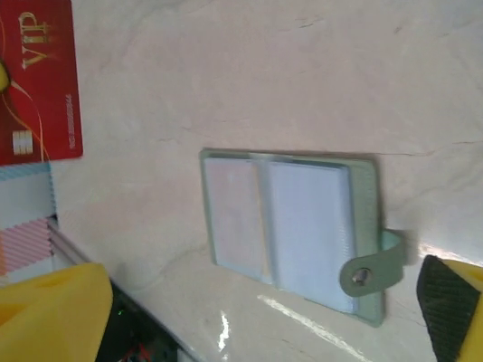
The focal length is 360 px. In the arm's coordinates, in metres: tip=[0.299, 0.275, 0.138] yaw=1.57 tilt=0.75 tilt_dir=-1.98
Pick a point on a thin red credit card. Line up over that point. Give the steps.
Thin red credit card: pixel (37, 81)
Going straight down, the gripper lands at: (421, 176)
Error right in the picture ≈ -0.145 m
Error up in the picture ≈ 0.053 m
Picture right, in the arm's axes = (cos(yaw), sin(yaw)) = (cos(1.57), sin(1.57)) = (0.001, 1.000)
Picture up, in the arm's axes = (-sin(yaw), cos(yaw)) = (-1.000, 0.001)
Move = error right × picture right + error up × picture up = -0.145 × (0.001, 1.000) + 0.053 × (-1.000, 0.001) = (-0.053, -0.145) m
Target = tip + move = (0.299, 0.275) + (-0.053, -0.145) = (0.246, 0.130) m
Length of the move = √((-0.053)² + (-0.145)²) = 0.154 m
Lined up to begin with (within 0.02 m)? 0.154 ≥ 0.02, so no
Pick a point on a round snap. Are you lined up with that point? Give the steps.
Round snap: pixel (362, 274)
Going straight down, the gripper lands at: (421, 176)
Error right in the picture ≈ -0.016 m
Error up in the picture ≈ -0.048 m
Picture right, in the arm's axes = (cos(yaw), sin(yaw)) = (cos(1.57), sin(1.57)) = (0.001, 1.000)
Picture up, in the arm's axes = (-sin(yaw), cos(yaw)) = (-1.000, 0.001)
Move = error right × picture right + error up × picture up = -0.016 × (0.001, 1.000) + (-0.048) × (-1.000, 0.001) = (0.048, -0.016) m
Target = tip + move = (0.299, 0.275) + (0.048, -0.016) = (0.347, 0.259) m
Length of the move = √(0.048² + (-0.016)²) = 0.051 m
Lined up (within 0.02 m)? 0.051 ≥ 0.02, so no
